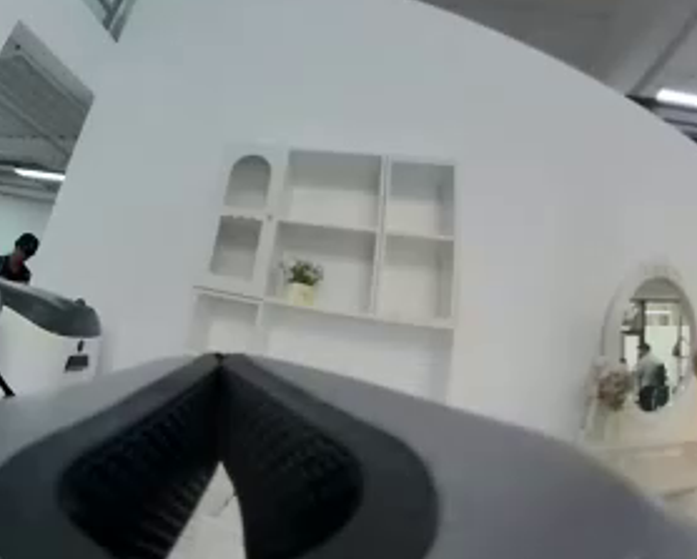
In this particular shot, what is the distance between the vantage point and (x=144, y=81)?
1.819m

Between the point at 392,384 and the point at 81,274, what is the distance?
5.160ft

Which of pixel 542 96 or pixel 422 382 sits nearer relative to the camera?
pixel 422 382

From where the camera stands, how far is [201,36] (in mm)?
1865

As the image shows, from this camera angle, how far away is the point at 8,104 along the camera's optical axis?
1.975 meters

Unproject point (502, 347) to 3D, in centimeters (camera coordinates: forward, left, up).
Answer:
(165.2, -63.5, -29.0)

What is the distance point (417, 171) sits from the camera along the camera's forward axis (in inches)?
62.72

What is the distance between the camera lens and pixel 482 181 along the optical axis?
1.747 meters

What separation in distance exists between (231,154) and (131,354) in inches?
41.17

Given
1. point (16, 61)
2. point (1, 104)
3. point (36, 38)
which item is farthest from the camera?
point (1, 104)

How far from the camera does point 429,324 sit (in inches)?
55.81

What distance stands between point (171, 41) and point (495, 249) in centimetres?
218.4

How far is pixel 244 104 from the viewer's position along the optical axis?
5.857 ft

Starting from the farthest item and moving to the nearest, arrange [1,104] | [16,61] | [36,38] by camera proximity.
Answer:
[1,104], [16,61], [36,38]

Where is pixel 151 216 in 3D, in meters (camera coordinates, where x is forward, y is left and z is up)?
(1.691, 0.965, 0.278)

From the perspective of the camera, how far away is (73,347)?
47.85 inches

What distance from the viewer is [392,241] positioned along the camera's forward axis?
1.586 meters

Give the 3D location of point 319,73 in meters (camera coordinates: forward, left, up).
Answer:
(1.818, 0.107, 1.073)

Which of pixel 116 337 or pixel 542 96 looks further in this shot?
pixel 542 96

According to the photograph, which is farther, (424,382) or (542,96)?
(542,96)

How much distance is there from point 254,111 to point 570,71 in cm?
177.6

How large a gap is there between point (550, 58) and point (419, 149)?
100.9 cm

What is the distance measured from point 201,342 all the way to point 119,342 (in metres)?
0.446
